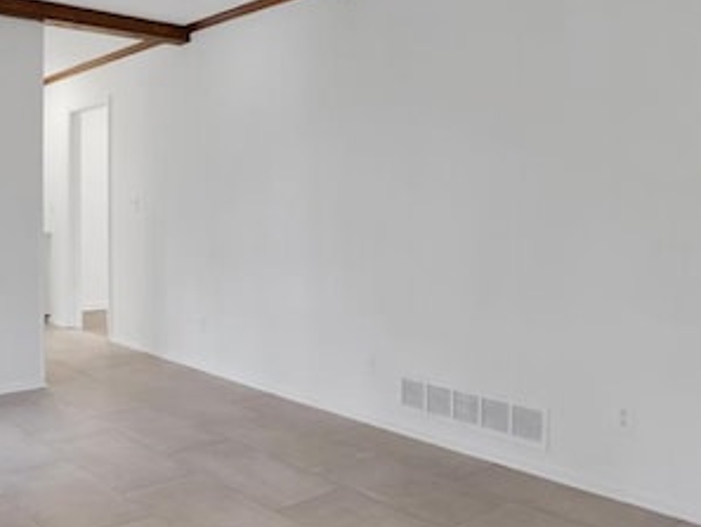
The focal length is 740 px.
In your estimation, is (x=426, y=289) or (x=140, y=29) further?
(x=140, y=29)

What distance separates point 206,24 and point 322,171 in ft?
5.61

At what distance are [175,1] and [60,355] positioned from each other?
3.17m

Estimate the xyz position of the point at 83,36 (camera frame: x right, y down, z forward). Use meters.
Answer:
(-2.22, -1.88, 5.84)

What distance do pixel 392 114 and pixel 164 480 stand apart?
2.36m

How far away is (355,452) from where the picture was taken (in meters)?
4.08

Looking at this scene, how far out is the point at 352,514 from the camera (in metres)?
3.29

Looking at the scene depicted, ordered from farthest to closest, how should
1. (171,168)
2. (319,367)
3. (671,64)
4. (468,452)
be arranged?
1. (171,168)
2. (319,367)
3. (468,452)
4. (671,64)

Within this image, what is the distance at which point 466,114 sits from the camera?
4.02 metres

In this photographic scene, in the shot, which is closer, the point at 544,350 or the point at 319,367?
the point at 544,350

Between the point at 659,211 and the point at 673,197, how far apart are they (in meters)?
0.08

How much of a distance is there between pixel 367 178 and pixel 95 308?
5.42 m

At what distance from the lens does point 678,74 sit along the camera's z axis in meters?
3.29

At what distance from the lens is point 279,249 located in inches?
202

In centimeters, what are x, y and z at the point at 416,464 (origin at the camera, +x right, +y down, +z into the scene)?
(31, 101, 394)

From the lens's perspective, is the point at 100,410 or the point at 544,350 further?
the point at 100,410

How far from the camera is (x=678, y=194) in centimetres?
333

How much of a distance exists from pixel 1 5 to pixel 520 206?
3576mm

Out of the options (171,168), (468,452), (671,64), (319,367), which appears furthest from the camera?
(171,168)

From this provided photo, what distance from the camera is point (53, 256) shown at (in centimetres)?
774

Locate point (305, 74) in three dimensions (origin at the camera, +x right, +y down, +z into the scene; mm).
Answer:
(-308, -1252, 4859)

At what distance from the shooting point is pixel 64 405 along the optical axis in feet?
15.5

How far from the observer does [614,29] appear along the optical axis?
345 cm
